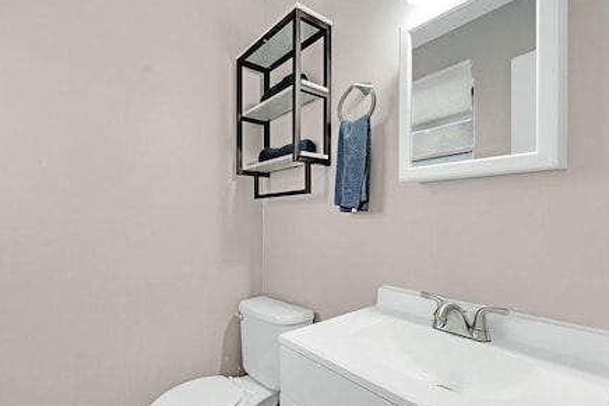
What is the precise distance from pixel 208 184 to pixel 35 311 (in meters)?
0.86

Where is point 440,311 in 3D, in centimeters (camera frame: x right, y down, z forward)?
(40, 33, 96)

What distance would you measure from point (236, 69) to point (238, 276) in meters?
1.09

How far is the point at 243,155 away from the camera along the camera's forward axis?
1.75 meters

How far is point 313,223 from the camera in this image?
1497mm

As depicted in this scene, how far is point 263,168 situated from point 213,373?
1.08 m

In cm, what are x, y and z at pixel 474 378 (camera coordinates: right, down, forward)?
(45, 47, 85)

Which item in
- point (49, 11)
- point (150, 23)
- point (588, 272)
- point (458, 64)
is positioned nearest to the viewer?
point (588, 272)

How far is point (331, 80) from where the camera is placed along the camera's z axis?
1460 millimetres

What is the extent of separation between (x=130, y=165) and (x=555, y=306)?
5.11 ft

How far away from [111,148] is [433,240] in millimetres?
1318

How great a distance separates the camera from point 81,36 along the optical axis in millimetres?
1308

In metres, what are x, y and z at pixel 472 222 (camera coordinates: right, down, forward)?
(0.50, 0.06, 0.98)

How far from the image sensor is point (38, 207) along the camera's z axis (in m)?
1.18

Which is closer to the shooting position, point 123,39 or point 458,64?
point 458,64

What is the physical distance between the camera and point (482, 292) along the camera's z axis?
0.95 meters

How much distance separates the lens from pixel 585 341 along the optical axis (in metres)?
0.76

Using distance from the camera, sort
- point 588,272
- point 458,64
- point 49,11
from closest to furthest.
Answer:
point 588,272, point 458,64, point 49,11

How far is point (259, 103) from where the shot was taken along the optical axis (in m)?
1.72

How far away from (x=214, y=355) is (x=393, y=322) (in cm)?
102

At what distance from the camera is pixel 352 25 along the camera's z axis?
137 cm

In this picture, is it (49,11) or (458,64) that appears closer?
(458,64)

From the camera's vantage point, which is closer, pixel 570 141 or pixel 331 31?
pixel 570 141
